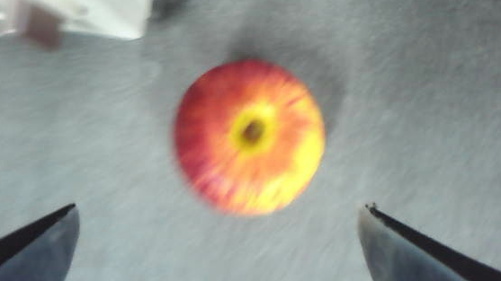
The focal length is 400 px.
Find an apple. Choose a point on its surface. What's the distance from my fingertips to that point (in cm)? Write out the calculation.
Where the fingertips would meet: at (223, 215), depth: about 13.4 cm
Apple: at (249, 128), depth: about 18.4 cm
Ahead = object depth - fingertip depth = 18.4 - 13.4 = 5.0 cm
Right of the fingertips: about 1.2 cm
Down from the fingertips: about -3.0 cm
Straight-line distance = sqrt(ahead^2 + right^2 + down^2) = sqrt(5.0^2 + 1.2^2 + (-3.0)^2) = 6.0 cm
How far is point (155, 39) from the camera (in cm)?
25.1
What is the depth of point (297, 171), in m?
0.183
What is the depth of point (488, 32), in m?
0.235
